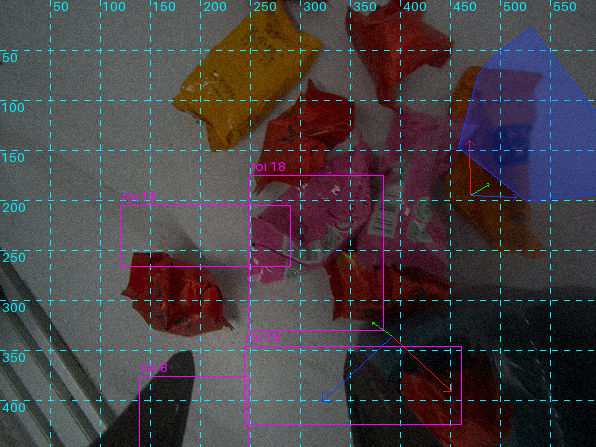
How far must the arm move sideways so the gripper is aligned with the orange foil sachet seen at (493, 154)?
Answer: right 15.3 cm
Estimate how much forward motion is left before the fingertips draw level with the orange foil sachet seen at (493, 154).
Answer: 11.3 cm
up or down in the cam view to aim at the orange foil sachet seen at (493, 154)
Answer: up
